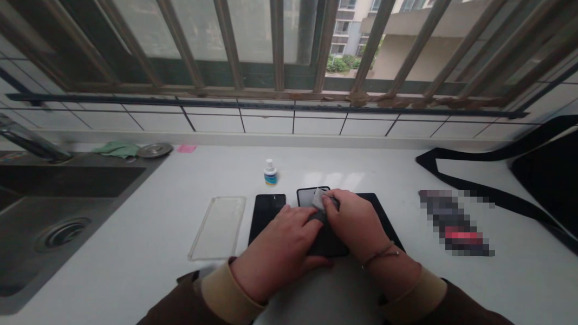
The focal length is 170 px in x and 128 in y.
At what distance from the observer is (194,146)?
56.8cm

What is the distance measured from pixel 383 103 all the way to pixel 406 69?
0.350 feet

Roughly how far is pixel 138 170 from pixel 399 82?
73.9 centimetres

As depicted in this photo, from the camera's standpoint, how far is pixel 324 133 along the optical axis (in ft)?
1.762

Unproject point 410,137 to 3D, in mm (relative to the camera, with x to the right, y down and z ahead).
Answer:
(394, -107, 539)

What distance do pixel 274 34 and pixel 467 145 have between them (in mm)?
717

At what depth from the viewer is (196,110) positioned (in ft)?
1.546

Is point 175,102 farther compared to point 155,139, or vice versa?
point 155,139

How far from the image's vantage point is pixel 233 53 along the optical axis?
353 mm

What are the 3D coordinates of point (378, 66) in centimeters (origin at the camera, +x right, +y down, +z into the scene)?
(122.1, -175.8, 218.4)

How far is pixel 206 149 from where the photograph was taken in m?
0.559

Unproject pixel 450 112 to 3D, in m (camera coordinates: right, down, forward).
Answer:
(0.456, -0.188, 0.454)

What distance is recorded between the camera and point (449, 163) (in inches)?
18.87

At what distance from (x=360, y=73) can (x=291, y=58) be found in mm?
219

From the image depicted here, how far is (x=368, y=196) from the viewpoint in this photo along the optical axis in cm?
41.3

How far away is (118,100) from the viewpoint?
451mm

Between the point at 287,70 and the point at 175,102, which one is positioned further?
the point at 287,70

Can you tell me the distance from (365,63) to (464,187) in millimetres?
503

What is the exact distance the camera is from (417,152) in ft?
1.758

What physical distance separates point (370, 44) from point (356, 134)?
0.985 ft
